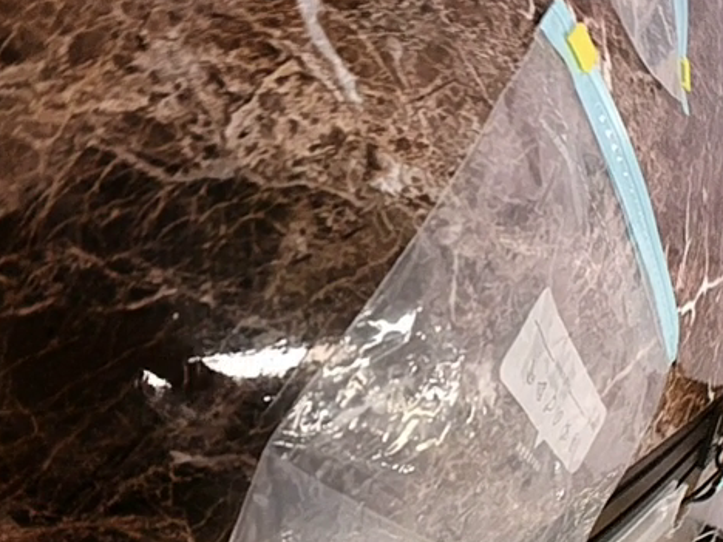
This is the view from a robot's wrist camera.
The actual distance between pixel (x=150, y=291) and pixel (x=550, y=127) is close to 5 in.
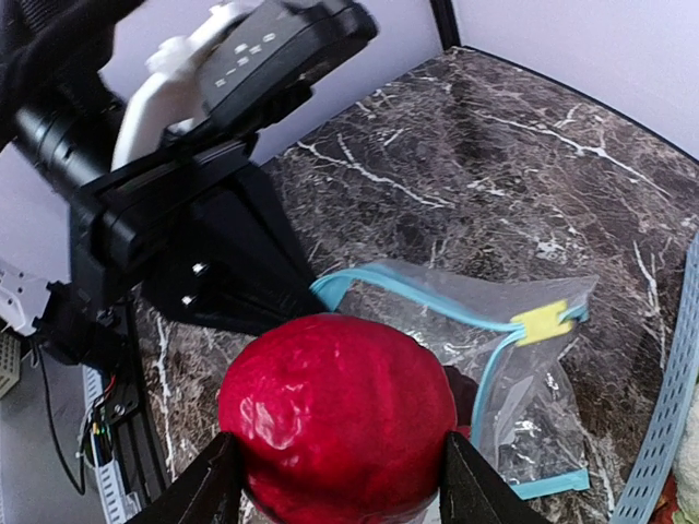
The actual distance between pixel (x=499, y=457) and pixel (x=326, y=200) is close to 14 in.
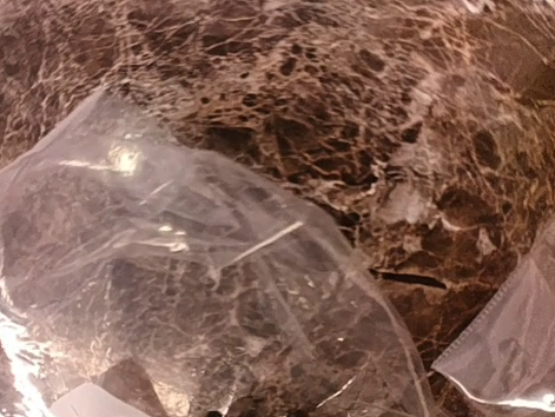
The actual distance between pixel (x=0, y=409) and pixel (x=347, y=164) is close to 5 in.
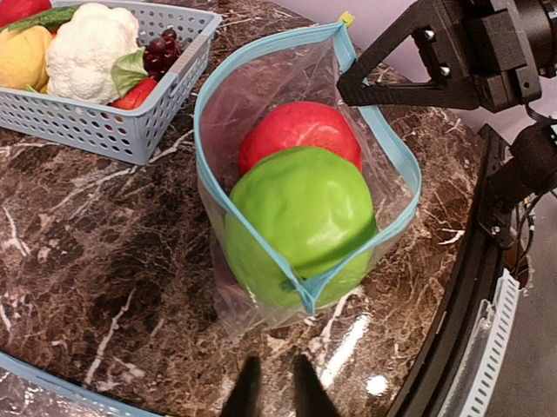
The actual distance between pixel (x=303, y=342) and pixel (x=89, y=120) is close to 11 in.
